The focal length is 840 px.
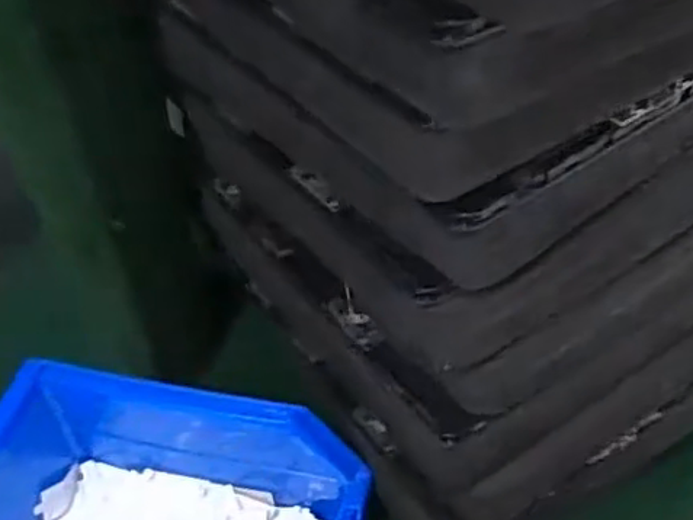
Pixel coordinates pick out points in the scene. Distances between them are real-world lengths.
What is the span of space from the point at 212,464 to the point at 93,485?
0.055 meters

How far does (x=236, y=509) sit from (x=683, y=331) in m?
0.193

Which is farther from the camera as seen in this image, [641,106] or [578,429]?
[578,429]

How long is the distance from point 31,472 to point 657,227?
0.861ft

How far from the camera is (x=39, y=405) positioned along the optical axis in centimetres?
34.9

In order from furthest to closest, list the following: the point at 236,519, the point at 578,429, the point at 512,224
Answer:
the point at 236,519
the point at 578,429
the point at 512,224

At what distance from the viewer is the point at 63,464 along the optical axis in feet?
1.197

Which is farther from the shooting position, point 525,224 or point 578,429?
point 578,429

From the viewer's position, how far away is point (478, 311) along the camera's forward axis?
0.773ft

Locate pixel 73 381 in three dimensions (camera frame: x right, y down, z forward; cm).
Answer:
(-11.4, 5.1, 35.6)

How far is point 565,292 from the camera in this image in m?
0.253

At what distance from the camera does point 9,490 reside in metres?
0.338

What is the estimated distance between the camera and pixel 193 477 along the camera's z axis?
0.361m

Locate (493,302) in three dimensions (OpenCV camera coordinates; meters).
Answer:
(0.041, 0.012, 0.234)

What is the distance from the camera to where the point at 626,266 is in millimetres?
268

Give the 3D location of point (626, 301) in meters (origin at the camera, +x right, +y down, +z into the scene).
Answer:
(0.094, 0.014, 0.277)

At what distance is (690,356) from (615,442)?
4.6 centimetres

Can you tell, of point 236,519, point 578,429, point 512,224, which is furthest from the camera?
point 236,519

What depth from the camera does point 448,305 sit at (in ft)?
0.781

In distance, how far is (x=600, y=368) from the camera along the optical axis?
287 millimetres

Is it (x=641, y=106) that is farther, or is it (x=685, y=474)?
(x=685, y=474)

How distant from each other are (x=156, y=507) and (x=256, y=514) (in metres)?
0.042
